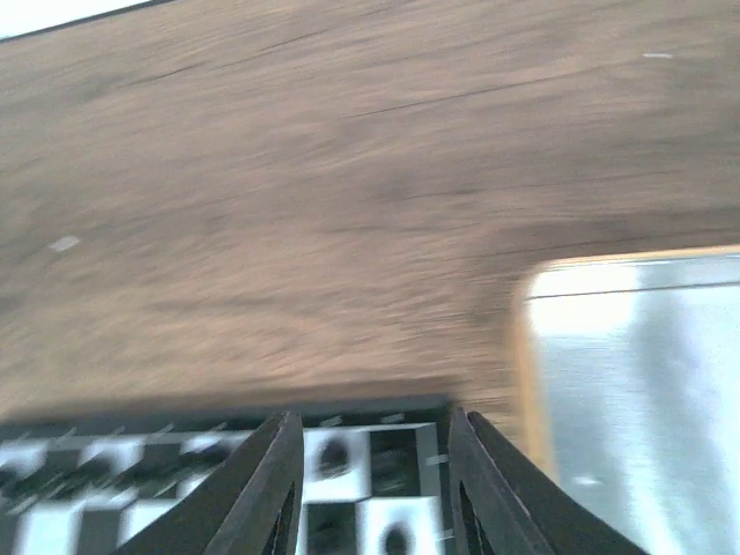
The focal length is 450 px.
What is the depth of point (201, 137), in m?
0.341
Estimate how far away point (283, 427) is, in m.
0.086
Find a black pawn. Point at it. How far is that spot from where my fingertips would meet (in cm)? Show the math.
Where the fingertips would meet: pixel (375, 440), depth ~ 9.5 cm
Black pawn: pixel (335, 456), depth ~ 22.2 cm
Ahead = object depth - fingertip depth = 22.2 - 9.5 = 12.7 cm
Right of the fingertips ~ -1.7 cm
Down from the fingertips ~ 5.4 cm
Distance = sqrt(ahead**2 + right**2 + down**2) = sqrt(12.7**2 + (-1.7)**2 + 5.4**2) = 13.9 cm
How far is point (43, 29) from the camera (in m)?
0.455
